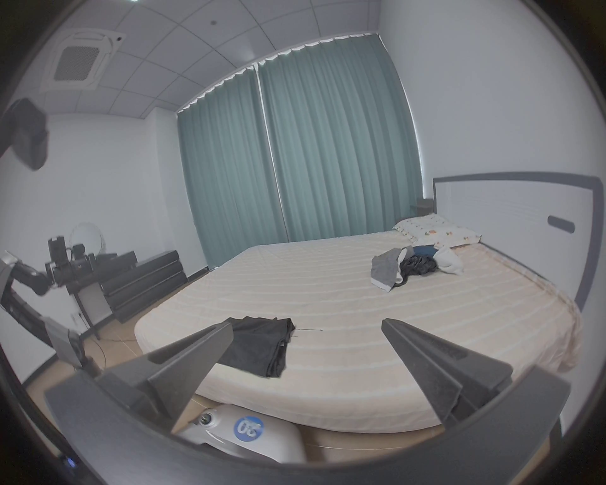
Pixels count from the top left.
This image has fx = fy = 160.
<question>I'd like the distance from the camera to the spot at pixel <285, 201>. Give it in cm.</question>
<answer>Maybe 201.8 cm.</answer>
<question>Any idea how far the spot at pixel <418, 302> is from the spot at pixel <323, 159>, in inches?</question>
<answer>It's about 67.6 in.</answer>
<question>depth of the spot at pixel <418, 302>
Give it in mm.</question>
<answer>About 514 mm.</answer>
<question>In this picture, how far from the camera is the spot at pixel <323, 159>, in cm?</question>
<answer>About 174.8 cm from the camera.</answer>
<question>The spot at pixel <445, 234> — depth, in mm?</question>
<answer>844 mm.</answer>
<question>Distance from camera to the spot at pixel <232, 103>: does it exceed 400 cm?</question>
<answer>No.</answer>
